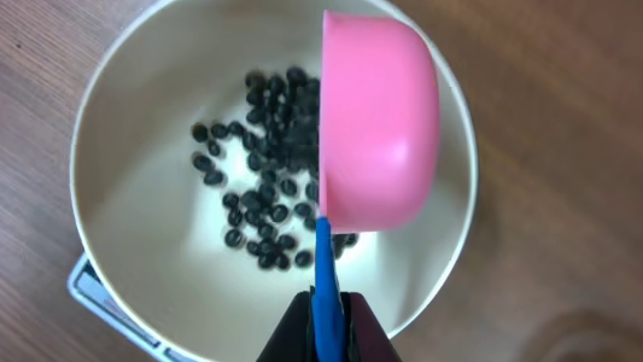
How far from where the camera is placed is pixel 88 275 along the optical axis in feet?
0.836

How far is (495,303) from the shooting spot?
0.262 metres

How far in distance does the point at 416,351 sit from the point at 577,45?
0.234 m

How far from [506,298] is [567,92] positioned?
14.5 cm

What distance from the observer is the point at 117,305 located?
0.837ft

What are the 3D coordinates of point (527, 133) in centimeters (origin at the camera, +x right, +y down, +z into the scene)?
(13.9, -3.2, 25.8)

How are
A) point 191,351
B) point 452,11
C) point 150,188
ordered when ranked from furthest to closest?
point 452,11, point 150,188, point 191,351

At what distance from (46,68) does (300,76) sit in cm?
18.7

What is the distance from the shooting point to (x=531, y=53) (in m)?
0.256

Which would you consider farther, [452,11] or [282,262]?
[452,11]

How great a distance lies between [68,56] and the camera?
0.270 metres

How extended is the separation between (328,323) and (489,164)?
22.1 cm

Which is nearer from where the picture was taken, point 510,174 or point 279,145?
point 279,145

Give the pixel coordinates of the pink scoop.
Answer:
(380, 121)

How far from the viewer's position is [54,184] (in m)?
0.273

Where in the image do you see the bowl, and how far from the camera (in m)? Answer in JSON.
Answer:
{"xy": [130, 252], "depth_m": 0.183}

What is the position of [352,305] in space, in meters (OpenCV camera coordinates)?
(0.007, 0.026, 0.083)

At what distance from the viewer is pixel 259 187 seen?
0.223 meters

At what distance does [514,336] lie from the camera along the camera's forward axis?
0.263m
